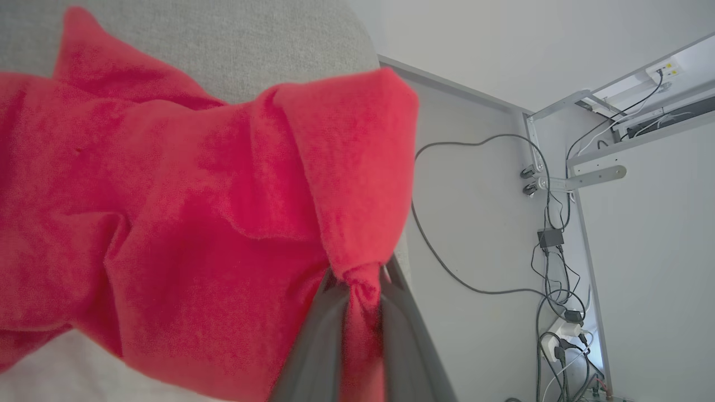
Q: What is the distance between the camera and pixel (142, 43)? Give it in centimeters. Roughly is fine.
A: I'd estimate 17 cm.
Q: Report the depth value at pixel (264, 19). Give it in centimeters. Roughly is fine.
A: It's 23 cm away.
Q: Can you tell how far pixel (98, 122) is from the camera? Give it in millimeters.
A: 154 mm, roughly.
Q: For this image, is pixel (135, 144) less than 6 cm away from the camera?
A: No.
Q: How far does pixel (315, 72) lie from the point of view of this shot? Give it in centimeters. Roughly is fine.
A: I'd say 25 cm.
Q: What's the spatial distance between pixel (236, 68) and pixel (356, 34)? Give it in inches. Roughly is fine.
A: They're about 6 in apart.
